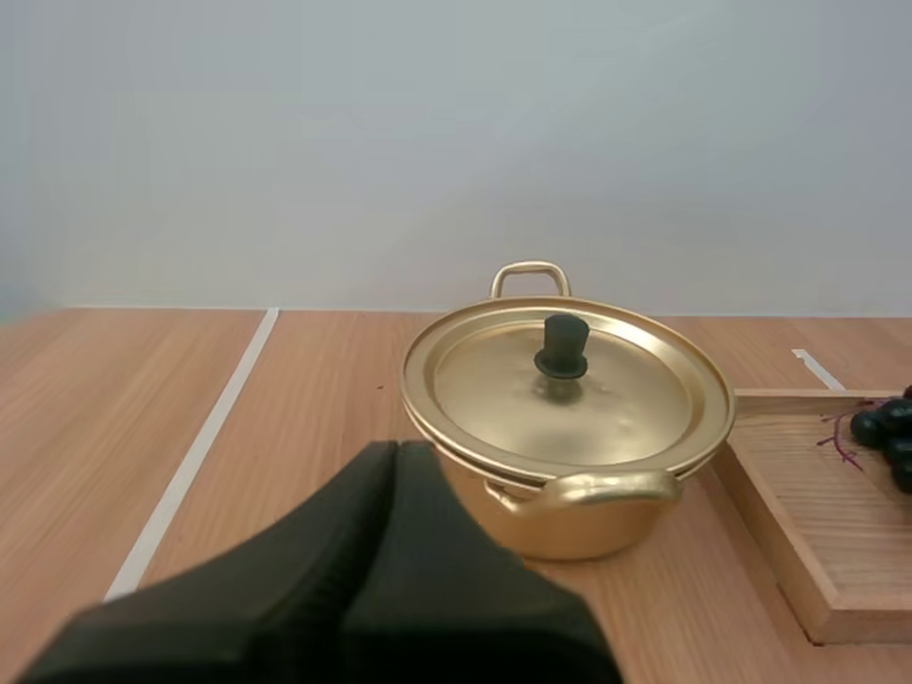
What gripper opening do I need for the black knob, in centimeters?
Answer:
2 cm
what length is the black knob
[a] 5 cm [b] 7 cm [c] 3 cm
Answer:
[c]
How far is the black knob at x=563, y=346 away from the lid at x=626, y=406?
[a] 4 cm [b] 7 cm [c] 11 cm
Answer:
[a]
What distance separates the black knob from the camera?
[a] 56 cm [b] 114 cm [c] 28 cm
Answer:
[c]
